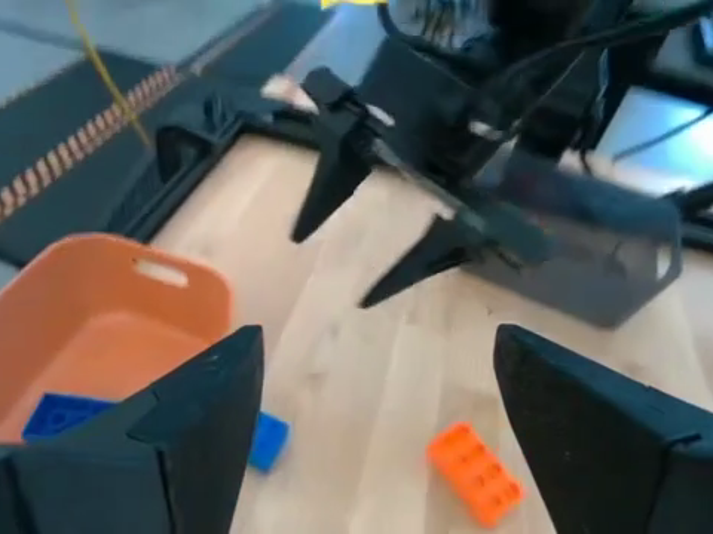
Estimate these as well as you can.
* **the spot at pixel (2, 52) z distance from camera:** 244 cm.
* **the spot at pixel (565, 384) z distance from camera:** 8 cm.
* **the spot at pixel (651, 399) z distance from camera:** 7 cm.
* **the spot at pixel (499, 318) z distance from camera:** 46 cm.
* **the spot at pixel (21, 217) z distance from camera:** 163 cm.
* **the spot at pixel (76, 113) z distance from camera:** 214 cm.
